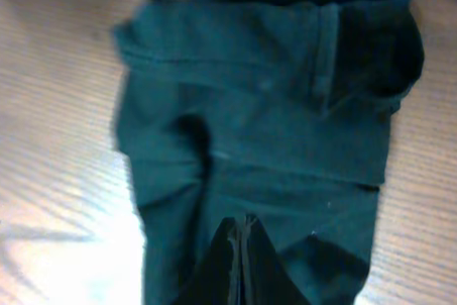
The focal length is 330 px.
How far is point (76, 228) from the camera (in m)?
0.243
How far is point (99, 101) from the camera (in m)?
0.225
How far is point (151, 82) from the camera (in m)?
0.209
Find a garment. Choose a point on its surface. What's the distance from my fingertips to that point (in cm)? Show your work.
Where the fingertips would meet: pixel (239, 242), depth: about 9.5 cm
Garment: pixel (273, 61), depth: about 18.5 cm
Ahead = object depth - fingertip depth = 18.5 - 9.5 = 9.0 cm
Right of the fingertips: about 1.9 cm
Down from the fingertips: about -6.9 cm
Straight-line distance = sqrt(ahead^2 + right^2 + down^2) = sqrt(9.0^2 + 1.9^2 + (-6.9)^2) = 11.5 cm
